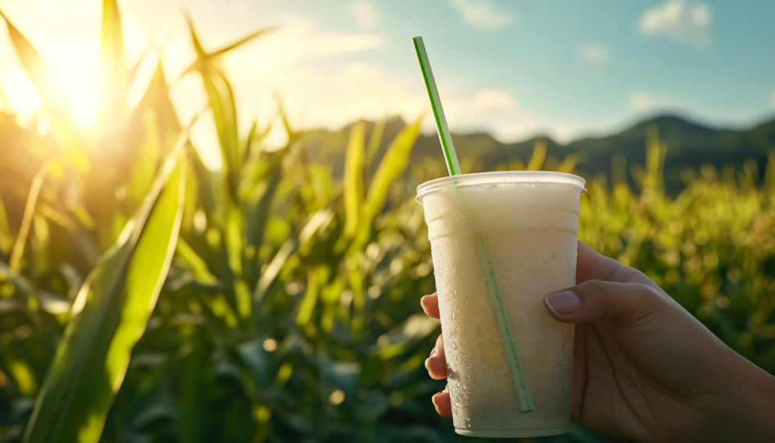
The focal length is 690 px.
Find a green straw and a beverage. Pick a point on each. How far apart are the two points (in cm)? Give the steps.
Green straw: at (480, 242), depth ≈ 36.5 cm
Beverage: at (522, 274), depth ≈ 36.6 cm
Offset across the image ≈ 2.8 cm
Depth offset = 36.6 - 36.5 = 0.1 cm
Distance = √(offset across the image² + depth offset²) = √(2.8² + 0.1²) = 2.8 cm
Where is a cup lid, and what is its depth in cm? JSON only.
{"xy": [500, 180], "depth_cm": 36.9}
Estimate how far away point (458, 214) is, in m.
0.374
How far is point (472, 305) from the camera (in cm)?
37.2
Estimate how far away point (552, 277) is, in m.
0.373
